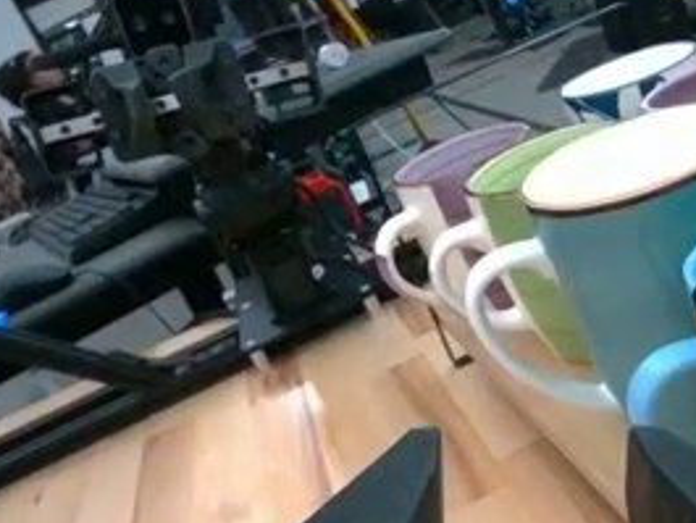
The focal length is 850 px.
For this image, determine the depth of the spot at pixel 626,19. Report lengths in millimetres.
Roughly 4070 millimetres from the viewpoint.

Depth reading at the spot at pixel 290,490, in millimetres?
Somewhere near 540 millimetres.

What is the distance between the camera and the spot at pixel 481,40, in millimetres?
The spot at pixel 481,40 sits about 4430 millimetres away.

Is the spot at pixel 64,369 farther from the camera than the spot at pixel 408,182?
yes

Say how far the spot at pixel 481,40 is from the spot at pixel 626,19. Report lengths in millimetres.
My estimate is 749 millimetres.

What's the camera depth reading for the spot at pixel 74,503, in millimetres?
It's roughly 661 millimetres from the lens.

